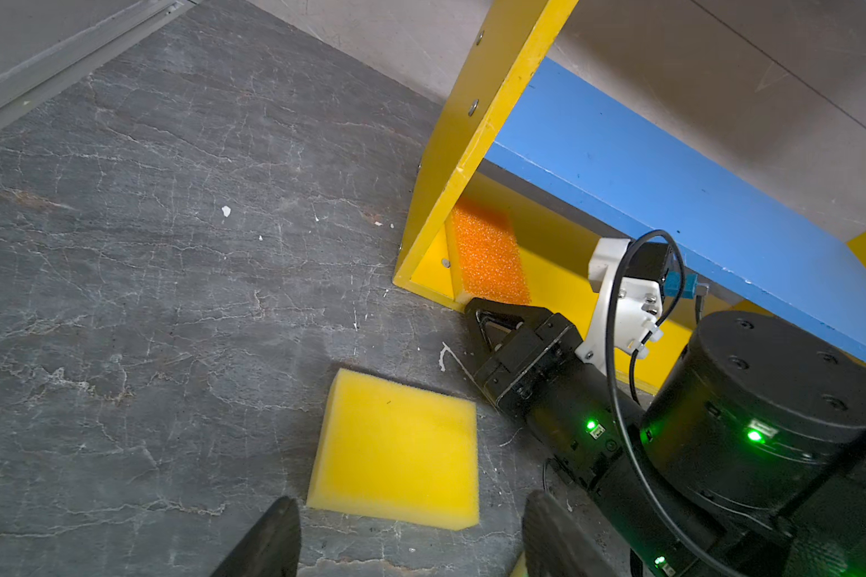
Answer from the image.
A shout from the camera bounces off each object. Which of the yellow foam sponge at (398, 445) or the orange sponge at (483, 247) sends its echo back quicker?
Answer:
the yellow foam sponge
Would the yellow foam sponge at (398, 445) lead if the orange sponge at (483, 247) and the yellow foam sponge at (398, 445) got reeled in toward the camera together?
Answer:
yes
